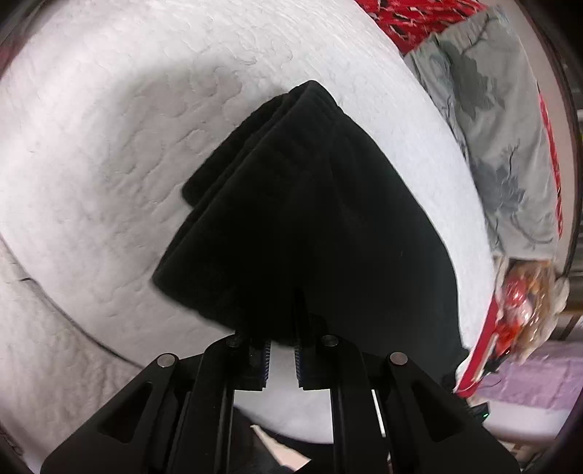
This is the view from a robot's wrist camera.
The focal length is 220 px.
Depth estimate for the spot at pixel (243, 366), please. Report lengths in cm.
7.2 cm

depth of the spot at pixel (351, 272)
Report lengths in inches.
6.1 in

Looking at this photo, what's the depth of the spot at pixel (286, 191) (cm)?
11.2 cm

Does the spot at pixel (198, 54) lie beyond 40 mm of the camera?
Yep

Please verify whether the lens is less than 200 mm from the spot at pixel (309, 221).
Yep

